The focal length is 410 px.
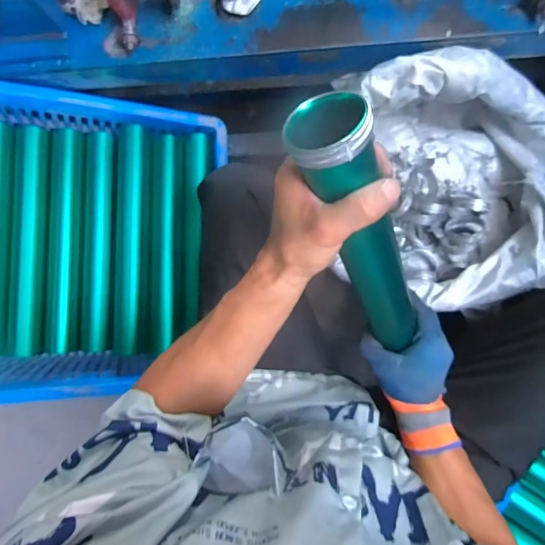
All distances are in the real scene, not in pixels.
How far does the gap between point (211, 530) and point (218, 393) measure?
0.132 meters

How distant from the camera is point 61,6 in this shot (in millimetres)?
539

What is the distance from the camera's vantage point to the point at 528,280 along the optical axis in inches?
22.47

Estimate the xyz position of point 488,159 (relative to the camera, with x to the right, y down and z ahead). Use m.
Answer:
(0.350, -0.183, 0.659)

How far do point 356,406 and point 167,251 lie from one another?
378mm

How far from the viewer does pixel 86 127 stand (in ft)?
2.263

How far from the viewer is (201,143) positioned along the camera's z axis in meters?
0.695

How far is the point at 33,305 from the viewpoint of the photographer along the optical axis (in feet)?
2.110

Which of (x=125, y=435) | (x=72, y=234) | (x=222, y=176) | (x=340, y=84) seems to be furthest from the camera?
(x=72, y=234)

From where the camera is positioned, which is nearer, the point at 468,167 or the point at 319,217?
the point at 319,217

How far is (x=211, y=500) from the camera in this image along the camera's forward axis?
0.323m

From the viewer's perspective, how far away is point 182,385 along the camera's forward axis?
0.356 metres

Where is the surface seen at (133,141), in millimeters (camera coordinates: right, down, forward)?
(-225, -212, 657)

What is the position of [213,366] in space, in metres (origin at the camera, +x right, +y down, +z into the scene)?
(-0.051, 0.081, 0.353)

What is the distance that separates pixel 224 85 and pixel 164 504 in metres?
0.845

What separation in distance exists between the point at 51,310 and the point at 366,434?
51.0 cm

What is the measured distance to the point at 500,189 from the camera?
656 millimetres

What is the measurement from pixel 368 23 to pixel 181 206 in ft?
1.235

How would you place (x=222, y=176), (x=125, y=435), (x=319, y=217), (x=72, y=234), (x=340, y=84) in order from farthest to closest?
(x=72, y=234), (x=340, y=84), (x=222, y=176), (x=125, y=435), (x=319, y=217)

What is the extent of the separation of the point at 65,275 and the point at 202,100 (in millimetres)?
516

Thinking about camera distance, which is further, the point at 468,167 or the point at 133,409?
the point at 468,167

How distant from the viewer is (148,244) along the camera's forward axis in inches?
25.89

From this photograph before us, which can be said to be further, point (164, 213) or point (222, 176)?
point (164, 213)
